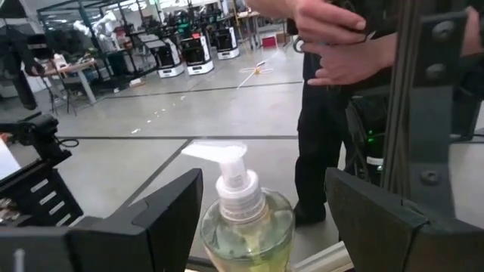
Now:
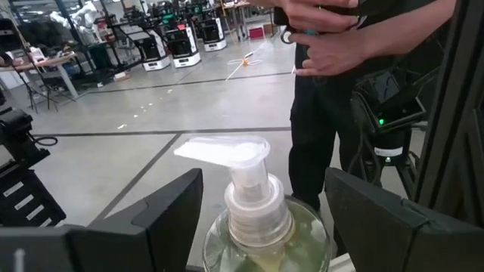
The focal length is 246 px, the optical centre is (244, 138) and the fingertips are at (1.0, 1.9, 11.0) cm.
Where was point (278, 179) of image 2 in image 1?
[256, 173]
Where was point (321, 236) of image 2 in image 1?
[287, 217]
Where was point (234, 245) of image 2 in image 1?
[224, 222]
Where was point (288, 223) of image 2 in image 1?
[262, 205]
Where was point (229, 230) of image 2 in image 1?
[220, 211]
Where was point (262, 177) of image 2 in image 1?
[242, 170]
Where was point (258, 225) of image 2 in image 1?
[239, 204]
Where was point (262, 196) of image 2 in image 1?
[242, 183]
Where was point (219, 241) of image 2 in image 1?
[212, 222]
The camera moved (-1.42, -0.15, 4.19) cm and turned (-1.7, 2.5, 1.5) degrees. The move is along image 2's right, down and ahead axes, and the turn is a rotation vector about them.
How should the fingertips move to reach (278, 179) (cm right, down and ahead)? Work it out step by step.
Same point in image 1: (256, 173)
Lens distortion: small
With the camera's turn undone = (256, 173) rotated by (1.7, -2.5, -1.5) degrees = (246, 165)
Disparity in x = 246 - 278 = -32 px
Pixels from centre = 246 - 244 = 2 px
Depth = (focal length * move right - pixels from centre * move ahead) / disparity = (246 * (-1.42) - 2 * 4.19) / (-32) = (-349.32 - 8.38) / (-32) = -357.7 / (-32) = 11.2 cm
Right of the camera = (x - centre x) * depth / focal length = (278 - 244) * 11.2 / 246 = 1.5 cm
Down from the camera = (y - centre y) * depth / focal length = (179 - 138) * 11.2 / 246 = 1.9 cm
Offset = (right, down, depth) - fingertips = (1.5, 1.9, 11.2) - (1.0, 1.9, 11.0) = (0.5, 0.0, 0.2) cm
Between the fingers? yes
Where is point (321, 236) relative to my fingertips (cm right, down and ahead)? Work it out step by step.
Same point in image 1: (287, 217)
Lens distortion: small
With the camera's turn undone = (287, 217) rotated by (1.7, -2.5, -1.5) degrees = (278, 208)
Disparity in x = 278 - 321 = -43 px
Pixels from centre = 278 - 244 = 34 px
Depth = (focal length * move right - pixels from centre * move ahead) / disparity = (246 * (-1.42) - 34 * 4.19) / (-43) = (-349.32 - 142.46) / (-43) = -491.78 / (-43) = 11.4 cm
Right of the camera = (x - centre x) * depth / focal length = (321 - 244) * 11.4 / 246 = 3.6 cm
Down from the camera = (y - centre y) * depth / focal length = (236 - 138) * 11.4 / 246 = 4.5 cm
Offset = (right, down, depth) - fingertips = (3.6, 4.5, 11.4) - (1.0, 1.9, 11.0) = (2.6, 2.6, 0.4) cm
Between the fingers? no
